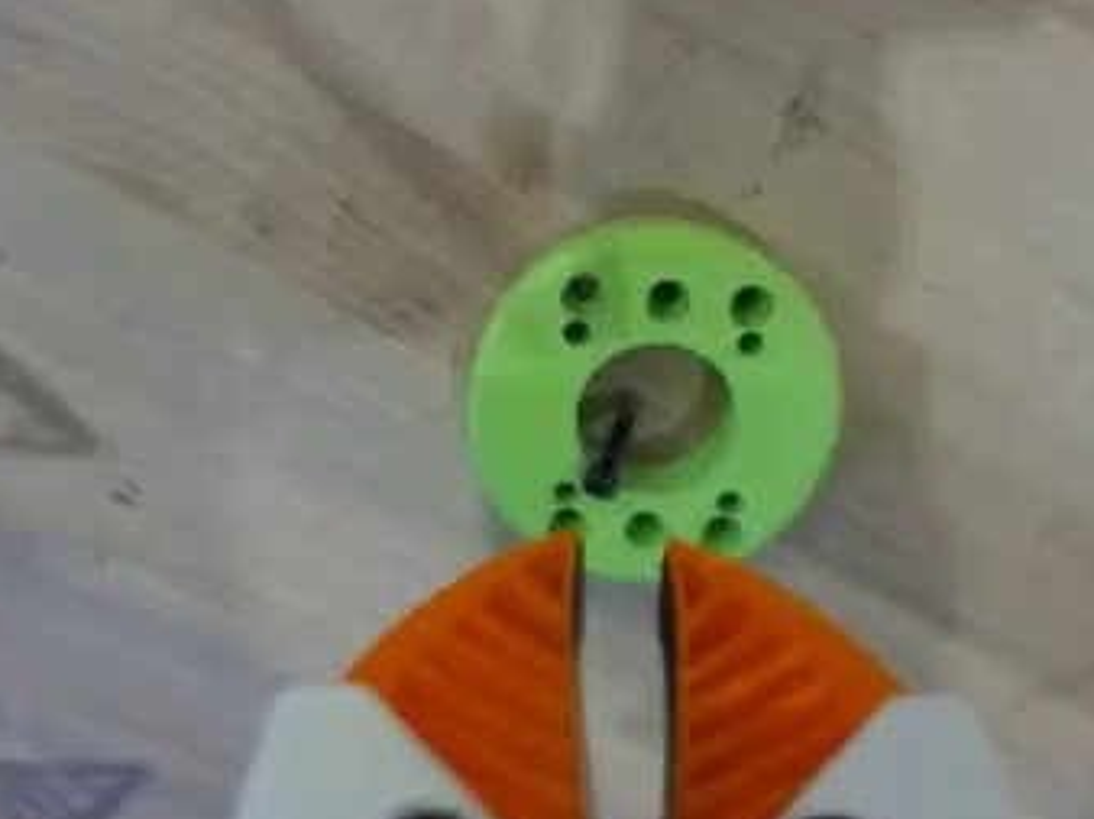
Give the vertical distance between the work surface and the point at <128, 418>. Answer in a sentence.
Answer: It's 0.0 cm up.
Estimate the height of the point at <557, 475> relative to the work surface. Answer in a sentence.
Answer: Its height is 1.8 cm.
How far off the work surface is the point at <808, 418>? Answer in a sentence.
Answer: Its height is 1.8 cm.
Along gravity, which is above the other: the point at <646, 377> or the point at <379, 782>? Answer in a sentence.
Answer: It's the point at <379, 782>.
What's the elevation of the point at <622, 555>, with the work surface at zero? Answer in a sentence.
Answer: Its height is 2.0 cm.
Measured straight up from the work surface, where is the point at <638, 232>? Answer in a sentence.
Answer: Its height is 1.6 cm.
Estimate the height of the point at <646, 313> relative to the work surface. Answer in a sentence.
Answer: It's 2.0 cm up.
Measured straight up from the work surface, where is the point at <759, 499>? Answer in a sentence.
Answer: Its height is 1.8 cm.
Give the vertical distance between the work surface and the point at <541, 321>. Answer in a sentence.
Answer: It's 1.8 cm up.
